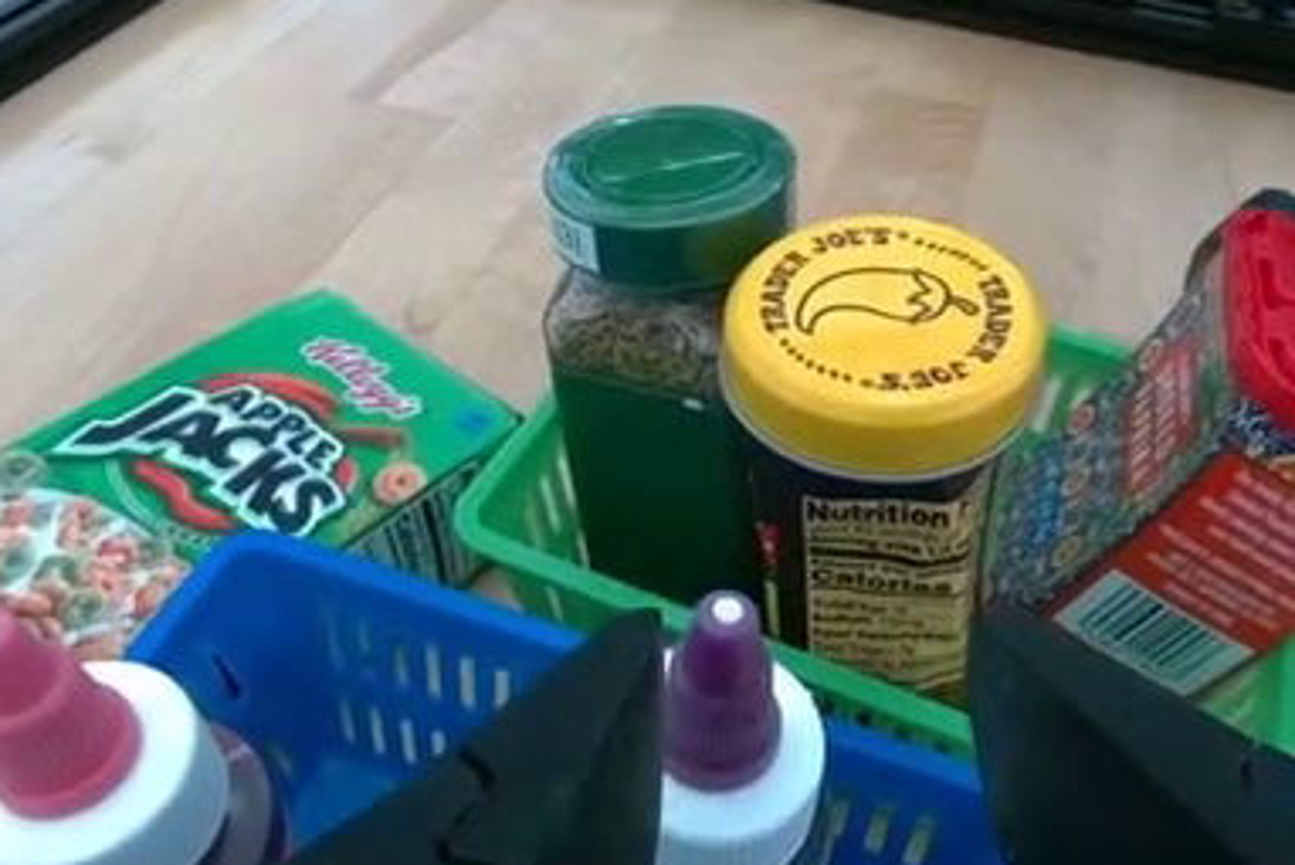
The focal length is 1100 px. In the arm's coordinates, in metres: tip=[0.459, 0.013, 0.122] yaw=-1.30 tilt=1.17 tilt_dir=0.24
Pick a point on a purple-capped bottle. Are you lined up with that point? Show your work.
Purple-capped bottle: pixel (740, 863)
Where the gripper would land if lowered straight down: (785, 746)
Gap right in the image ≈ -0.004 m
Gap up in the image ≈ -0.007 m
Image right, in the arm's axes = (cos(yaw), sin(yaw)) = (cos(-1.30), sin(-1.30)) = (0.267, -0.964)
Image up, in the arm's axes = (-sin(yaw), cos(yaw)) = (0.964, 0.267)
Move = gap right × image right + gap up × image up = -0.004 × (0.267, -0.964) + (-0.007) × (0.964, 0.267) = (-0.008, 0.002) m
New position = tip + move = (0.459, 0.013) + (-0.008, 0.002) = (0.451, 0.015) m
Distance to move = √((-0.008)² + 0.002²) = 0.008 m
Lined up (within 0.02 m)? 0.008 < 0.02, so yes
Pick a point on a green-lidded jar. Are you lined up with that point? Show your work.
Green-lidded jar: pixel (672, 174)
Where the gripper would land if lowered straight down: (785, 746)
Gap right in the image ≈ -0.016 m
Gap up in the image ≈ 0.103 m
Image right, in the arm's axes = (cos(yaw), sin(yaw)) = (cos(-1.30), sin(-1.30)) = (0.267, -0.964)
Image up, in the arm's axes = (-sin(yaw), cos(yaw)) = (0.964, 0.267)
Move = gap right × image right + gap up × image up = -0.016 × (0.267, -0.964) + 0.103 × (0.964, 0.267) = (0.095, 0.043) m
New position = tip + move = (0.459, 0.013) + (0.095, 0.043) = (0.554, 0.056) m
Distance to move = √(0.095² + 0.043²) = 0.104 m
Lined up (within 0.02 m)? 0.104 ≥ 0.02, so no
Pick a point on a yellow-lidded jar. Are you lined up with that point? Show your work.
Yellow-lidded jar: pixel (883, 357)
Where the gripper would land if lowered straight down: (785, 746)
Gap right in the image ≈ 0.015 m
Gap up in the image ≈ 0.057 m
Image right, in the arm's axes = (cos(yaw), sin(yaw)) = (cos(-1.30), sin(-1.30)) = (0.267, -0.964)
Image up, in the arm's axes = (-sin(yaw), cos(yaw)) = (0.964, 0.267)
Move = gap right × image right + gap up × image up = 0.015 × (0.267, -0.964) + 0.057 × (0.964, 0.267) = (0.059, 0.001) m
New position = tip + move = (0.459, 0.013) + (0.059, 0.001) = (0.518, 0.014) m
Distance to move = √(0.059² + 0.001²) = 0.059 m
Lined up (within 0.02 m)? 0.059 ≥ 0.02, so no
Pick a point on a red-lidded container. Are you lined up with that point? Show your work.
Red-lidded container: pixel (1266, 463)
Where the gripper would land if lowered straight down: (785, 746)
Gap right in the image ≈ 0.079 m
Gap up in the image ≈ 0.058 m
Image right, in the arm's axes = (cos(yaw), sin(yaw)) = (cos(-1.30), sin(-1.30)) = (0.267, -0.964)
Image up, in the arm's axes = (-sin(yaw), cos(yaw)) = (0.964, 0.267)
Move = gap right × image right + gap up × image up = 0.079 × (0.267, -0.964) + 0.058 × (0.964, 0.267) = (0.077, -0.061) m
New position = tip + move = (0.459, 0.013) + (0.077, -0.061) = (0.536, -0.048) m
Distance to move = √(0.077² + (-0.061)²) = 0.098 m
Lined up (within 0.02 m)? 0.098 ≥ 0.02, so no
